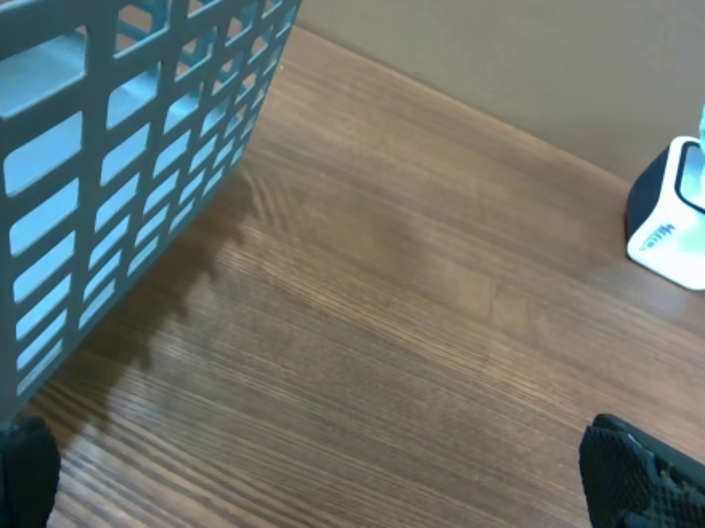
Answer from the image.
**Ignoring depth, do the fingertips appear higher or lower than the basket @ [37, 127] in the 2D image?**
Lower.

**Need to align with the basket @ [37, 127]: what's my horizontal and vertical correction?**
64 mm to the left / 48 mm up.

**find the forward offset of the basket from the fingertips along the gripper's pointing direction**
About 46 mm.

